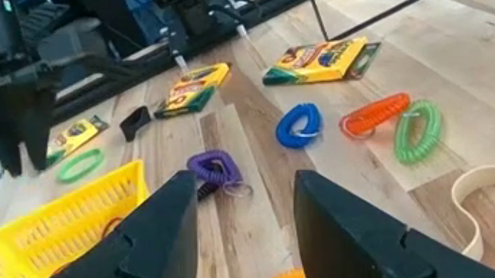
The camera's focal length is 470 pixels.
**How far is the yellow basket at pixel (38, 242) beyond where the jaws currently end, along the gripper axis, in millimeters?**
241 millimeters.

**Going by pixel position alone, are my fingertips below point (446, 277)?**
No.

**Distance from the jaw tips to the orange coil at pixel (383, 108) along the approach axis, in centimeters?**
25.9 centimeters.

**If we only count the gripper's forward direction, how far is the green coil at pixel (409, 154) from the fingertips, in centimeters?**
20.0 centimeters.

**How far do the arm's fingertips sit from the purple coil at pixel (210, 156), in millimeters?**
317 millimeters.

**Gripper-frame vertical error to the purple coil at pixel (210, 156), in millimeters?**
Down: 134 millimeters.

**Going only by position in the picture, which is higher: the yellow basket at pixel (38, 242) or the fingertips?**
The fingertips.

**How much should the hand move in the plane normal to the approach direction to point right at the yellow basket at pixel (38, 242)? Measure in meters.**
Left: 0.165 meters, down: 0.195 meters.

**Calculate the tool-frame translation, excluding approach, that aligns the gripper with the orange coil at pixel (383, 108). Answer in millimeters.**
Right: 126 millimeters, down: 77 millimeters.

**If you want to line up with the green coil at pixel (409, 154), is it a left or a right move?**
Right.

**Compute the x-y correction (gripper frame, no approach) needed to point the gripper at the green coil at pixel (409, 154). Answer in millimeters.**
Right: 127 millimeters, down: 90 millimeters.

